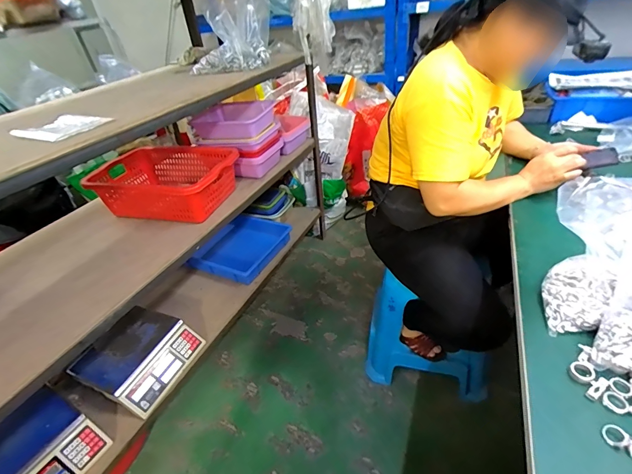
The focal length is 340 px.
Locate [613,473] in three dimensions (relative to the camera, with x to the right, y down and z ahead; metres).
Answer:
(0.312, 0.248, 0.354)

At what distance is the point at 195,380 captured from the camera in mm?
1284

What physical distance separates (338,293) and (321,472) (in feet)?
2.420

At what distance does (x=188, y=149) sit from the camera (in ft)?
4.133

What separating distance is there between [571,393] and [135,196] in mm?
1176

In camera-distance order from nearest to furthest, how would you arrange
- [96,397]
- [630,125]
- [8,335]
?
[8,335] → [630,125] → [96,397]

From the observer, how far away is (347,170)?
200.4cm

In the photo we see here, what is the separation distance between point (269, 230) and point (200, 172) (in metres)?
0.477

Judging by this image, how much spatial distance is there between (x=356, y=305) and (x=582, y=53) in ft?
3.777

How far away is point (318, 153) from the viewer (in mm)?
1663

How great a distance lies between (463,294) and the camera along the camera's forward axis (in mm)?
783

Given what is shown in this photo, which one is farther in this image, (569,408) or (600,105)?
(600,105)

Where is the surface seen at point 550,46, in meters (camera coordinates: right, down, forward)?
(0.493, -0.400, 0.708)

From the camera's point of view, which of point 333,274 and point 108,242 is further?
point 333,274

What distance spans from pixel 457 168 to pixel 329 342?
908 mm

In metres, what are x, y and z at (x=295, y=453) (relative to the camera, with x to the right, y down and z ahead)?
(-0.063, 0.672, 1.047)

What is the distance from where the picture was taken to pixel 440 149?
2.332ft

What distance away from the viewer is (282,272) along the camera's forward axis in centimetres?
172.5

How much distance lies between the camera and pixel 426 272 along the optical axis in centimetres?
84.1

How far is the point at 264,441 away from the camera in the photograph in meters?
1.089

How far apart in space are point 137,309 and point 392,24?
8.244ft

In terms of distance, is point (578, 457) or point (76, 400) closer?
point (578, 457)

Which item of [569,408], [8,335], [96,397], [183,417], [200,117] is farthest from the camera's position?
[200,117]
